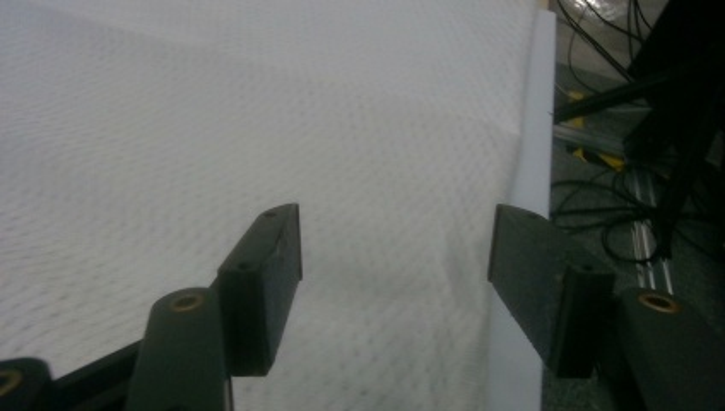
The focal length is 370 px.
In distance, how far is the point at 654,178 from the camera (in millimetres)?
1090

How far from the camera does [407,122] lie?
0.215 metres

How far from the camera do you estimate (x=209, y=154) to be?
0.197 meters

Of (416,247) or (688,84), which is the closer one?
(416,247)

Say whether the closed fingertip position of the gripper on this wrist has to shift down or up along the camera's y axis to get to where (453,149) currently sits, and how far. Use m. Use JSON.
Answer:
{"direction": "up", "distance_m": 0.037}

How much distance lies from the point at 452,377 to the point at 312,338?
0.189 feet

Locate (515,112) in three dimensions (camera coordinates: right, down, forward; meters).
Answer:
(0.094, -0.057, 0.226)

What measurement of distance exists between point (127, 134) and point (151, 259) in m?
0.080

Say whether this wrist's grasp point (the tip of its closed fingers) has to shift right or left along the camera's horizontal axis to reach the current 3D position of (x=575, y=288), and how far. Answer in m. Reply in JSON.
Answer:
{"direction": "right", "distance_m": 0.031}

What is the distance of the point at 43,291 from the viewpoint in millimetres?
153

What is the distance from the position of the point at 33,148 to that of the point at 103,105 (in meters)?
0.040

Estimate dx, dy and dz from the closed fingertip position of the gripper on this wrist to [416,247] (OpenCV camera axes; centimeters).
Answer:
(1.7, 1.3, 6.2)

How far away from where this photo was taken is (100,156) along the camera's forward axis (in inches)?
7.55

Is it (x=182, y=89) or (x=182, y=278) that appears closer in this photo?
(x=182, y=278)

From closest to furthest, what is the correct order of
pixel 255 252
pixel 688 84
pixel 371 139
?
1. pixel 255 252
2. pixel 371 139
3. pixel 688 84

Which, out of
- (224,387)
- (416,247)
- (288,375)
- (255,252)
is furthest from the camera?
(416,247)

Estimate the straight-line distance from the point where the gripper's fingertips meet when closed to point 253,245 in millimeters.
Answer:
47

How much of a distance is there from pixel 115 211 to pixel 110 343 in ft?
0.206

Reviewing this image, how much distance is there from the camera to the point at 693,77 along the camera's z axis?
2.927ft

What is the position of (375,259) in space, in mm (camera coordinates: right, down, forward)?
(6, 25, 170)

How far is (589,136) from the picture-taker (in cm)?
112.9

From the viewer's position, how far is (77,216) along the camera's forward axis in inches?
6.81

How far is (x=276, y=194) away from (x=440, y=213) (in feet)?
0.270

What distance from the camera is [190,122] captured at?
0.207 m

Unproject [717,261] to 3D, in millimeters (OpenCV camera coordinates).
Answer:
(945, 149, 983)

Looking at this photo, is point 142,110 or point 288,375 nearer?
point 288,375

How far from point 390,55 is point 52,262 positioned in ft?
0.702
